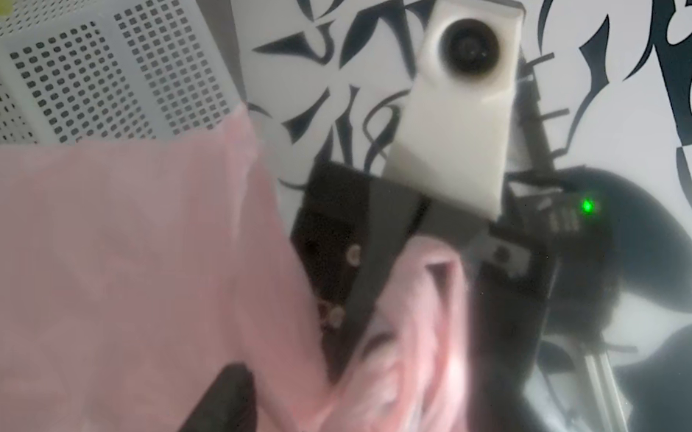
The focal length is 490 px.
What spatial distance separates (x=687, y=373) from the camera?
0.710 meters

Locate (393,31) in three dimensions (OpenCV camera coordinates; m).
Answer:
(0.081, -0.294, 0.796)

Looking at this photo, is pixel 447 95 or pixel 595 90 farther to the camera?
pixel 595 90

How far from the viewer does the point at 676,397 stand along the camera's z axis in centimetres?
71.8

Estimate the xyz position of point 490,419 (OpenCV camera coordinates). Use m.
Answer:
(0.024, 0.030, 0.088)

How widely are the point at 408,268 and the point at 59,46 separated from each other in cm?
51.6

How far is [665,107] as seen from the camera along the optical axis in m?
0.671

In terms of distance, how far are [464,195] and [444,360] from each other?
0.070 m

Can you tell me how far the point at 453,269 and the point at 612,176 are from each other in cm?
66.7

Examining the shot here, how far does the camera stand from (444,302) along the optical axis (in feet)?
0.472

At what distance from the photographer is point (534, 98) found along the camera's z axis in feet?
2.363

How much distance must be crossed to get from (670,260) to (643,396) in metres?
0.179

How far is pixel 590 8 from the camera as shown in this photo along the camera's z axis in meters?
0.685

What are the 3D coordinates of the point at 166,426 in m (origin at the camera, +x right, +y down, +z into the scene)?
(-0.035, 0.037, 0.107)

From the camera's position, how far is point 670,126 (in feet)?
2.205

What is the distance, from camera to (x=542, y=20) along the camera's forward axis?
2.327 ft

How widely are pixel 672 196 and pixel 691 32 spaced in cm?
21.6

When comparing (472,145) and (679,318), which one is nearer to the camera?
(472,145)

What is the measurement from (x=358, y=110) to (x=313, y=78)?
0.103m

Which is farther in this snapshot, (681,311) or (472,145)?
(681,311)

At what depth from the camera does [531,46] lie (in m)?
0.720
